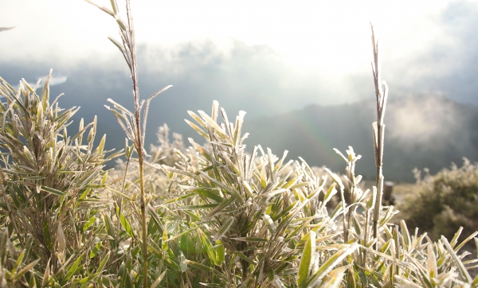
Need to know how long the tall grass stalk @ (378, 130) is before moving on.
Answer: 457 millimetres
Now determine: the green leaf @ (250, 239) or the tall grass stalk @ (378, 130), which is farther from the camera?
Answer: The tall grass stalk
Compute the real length of the green leaf @ (250, 239).
Answer: 64 millimetres
